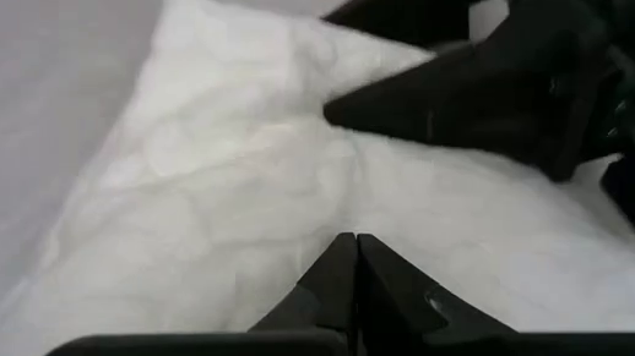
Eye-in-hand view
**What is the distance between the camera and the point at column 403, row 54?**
approx. 16.5 centimeters

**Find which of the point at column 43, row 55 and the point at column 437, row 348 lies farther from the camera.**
the point at column 43, row 55

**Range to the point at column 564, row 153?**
approx. 13.2 centimeters

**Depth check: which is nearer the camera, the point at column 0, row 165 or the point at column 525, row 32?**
the point at column 525, row 32

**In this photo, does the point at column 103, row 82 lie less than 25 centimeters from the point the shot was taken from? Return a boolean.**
true

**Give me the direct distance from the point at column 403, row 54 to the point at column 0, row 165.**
approx. 15.9 centimeters

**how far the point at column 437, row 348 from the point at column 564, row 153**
approx. 10.9 centimeters

